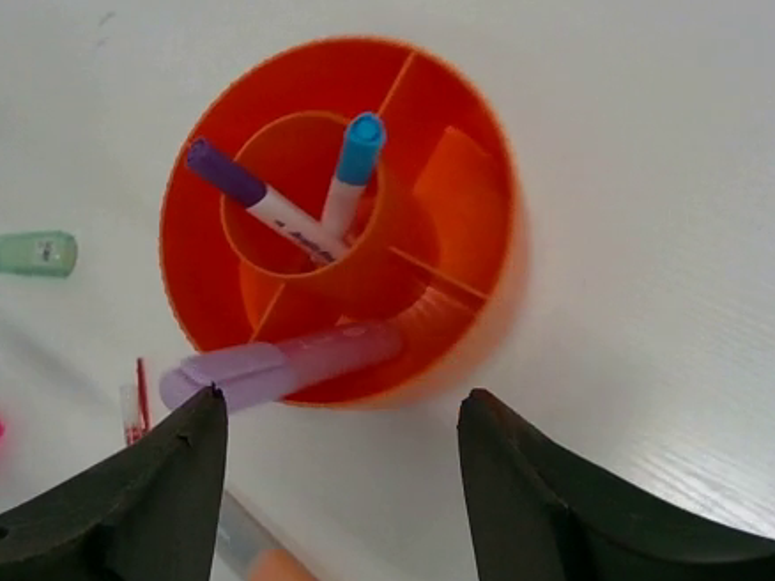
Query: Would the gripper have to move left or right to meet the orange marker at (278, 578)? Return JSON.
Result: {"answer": "left"}
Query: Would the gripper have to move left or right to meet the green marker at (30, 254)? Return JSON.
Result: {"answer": "left"}
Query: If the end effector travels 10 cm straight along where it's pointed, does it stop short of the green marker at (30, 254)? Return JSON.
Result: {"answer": true}
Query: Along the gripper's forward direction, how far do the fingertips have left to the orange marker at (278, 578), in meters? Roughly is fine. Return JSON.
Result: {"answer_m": 0.04}
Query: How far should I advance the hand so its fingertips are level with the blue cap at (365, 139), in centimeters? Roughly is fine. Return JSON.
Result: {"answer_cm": 10}
